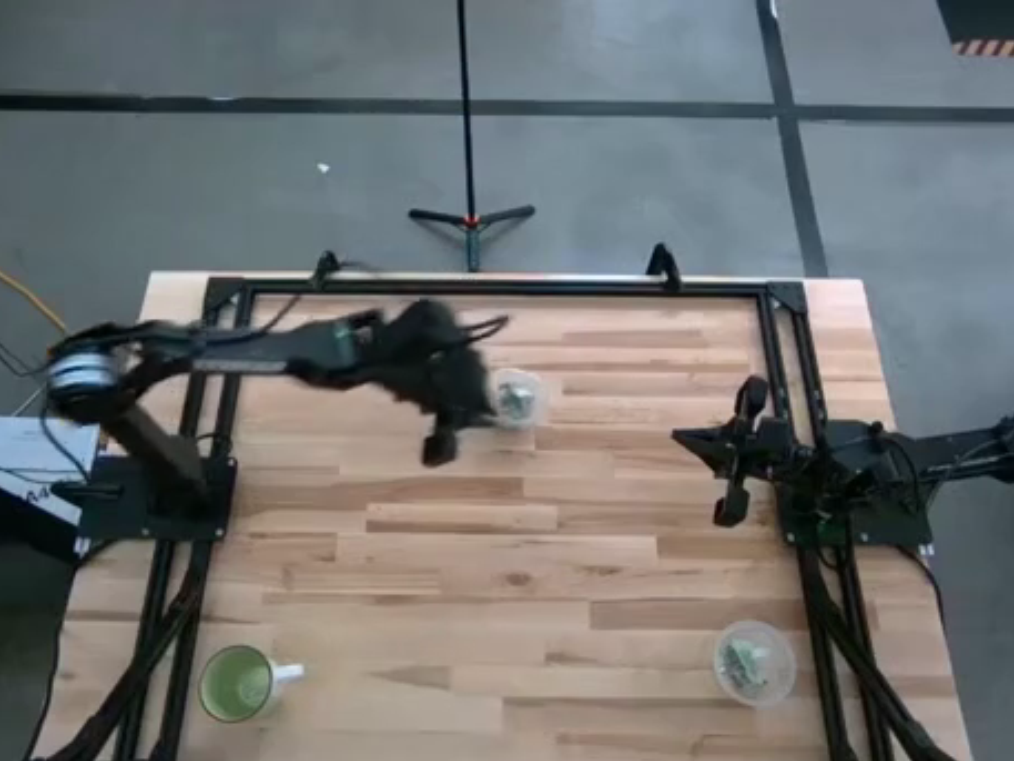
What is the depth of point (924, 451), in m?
0.863
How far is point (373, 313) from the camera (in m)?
0.812
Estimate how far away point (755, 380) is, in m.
0.888
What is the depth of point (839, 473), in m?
0.804
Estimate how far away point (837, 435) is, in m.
0.787
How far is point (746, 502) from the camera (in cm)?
84.0
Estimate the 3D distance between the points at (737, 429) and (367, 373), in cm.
45.8
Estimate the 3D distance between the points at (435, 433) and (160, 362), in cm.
32.2
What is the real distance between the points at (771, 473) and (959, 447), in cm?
25.9
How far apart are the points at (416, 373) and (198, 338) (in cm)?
24.9
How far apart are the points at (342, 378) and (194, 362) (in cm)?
15.3
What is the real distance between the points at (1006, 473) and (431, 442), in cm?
75.0
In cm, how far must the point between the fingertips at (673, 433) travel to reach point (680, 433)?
0.9
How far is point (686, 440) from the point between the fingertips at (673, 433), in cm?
2.0
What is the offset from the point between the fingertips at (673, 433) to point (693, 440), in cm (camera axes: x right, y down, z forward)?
2.2, 0.8, -1.4
